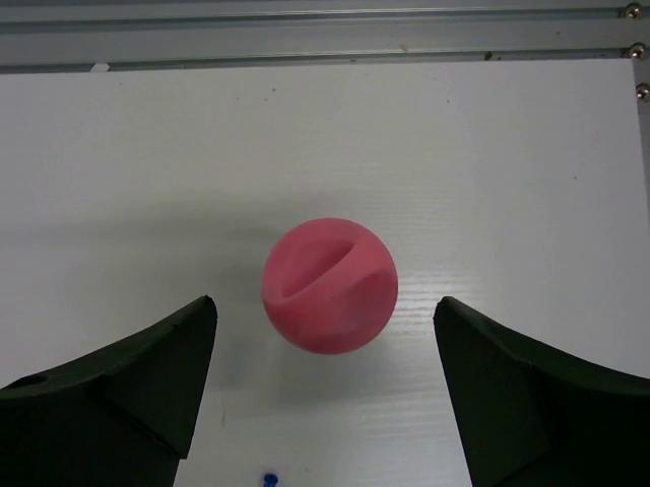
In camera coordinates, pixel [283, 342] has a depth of 23.9 centimetres.
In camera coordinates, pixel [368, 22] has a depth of 26.1 centimetres.
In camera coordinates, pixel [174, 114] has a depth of 24.6 centimetres.
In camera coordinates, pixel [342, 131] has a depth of 25.0 centimetres.
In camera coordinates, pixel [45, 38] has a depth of 24.9 centimetres.
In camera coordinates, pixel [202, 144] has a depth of 24.6 centimetres.
